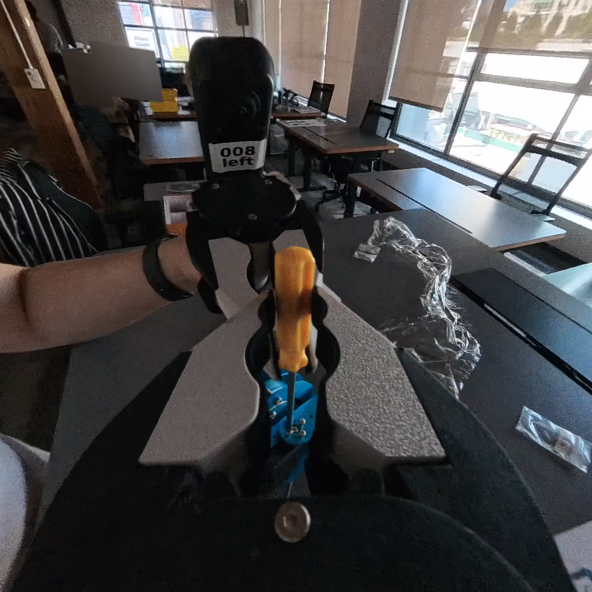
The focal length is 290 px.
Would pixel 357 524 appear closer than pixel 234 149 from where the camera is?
Yes

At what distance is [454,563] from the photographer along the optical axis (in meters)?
0.042

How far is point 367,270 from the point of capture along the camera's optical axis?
1.762 ft

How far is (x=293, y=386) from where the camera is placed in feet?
0.557

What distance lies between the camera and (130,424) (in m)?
0.069

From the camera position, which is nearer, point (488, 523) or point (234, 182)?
point (488, 523)

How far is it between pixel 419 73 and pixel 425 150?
3.049 ft

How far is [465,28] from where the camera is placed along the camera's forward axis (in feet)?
11.441

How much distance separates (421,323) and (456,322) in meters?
0.066

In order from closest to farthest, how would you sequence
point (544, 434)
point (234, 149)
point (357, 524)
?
point (357, 524), point (234, 149), point (544, 434)

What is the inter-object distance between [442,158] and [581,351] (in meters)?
4.530

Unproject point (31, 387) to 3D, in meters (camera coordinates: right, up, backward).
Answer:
(-1.378, -0.480, -1.499)

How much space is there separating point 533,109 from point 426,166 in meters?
1.200

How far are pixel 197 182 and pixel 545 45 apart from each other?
11.524 ft

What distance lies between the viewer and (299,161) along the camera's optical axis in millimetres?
4563

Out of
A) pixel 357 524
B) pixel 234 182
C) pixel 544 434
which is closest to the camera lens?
pixel 357 524

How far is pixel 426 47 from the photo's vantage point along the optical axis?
12.912 feet

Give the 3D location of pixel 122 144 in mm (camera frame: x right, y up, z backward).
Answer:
(-1525, 1311, -2682)

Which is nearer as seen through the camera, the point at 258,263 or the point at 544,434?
the point at 258,263

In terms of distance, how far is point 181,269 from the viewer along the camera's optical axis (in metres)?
0.285

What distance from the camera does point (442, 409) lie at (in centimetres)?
7.3

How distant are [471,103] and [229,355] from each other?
478.6 cm

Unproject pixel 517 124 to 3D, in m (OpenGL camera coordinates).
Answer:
(2.369, 1.818, -3.283)
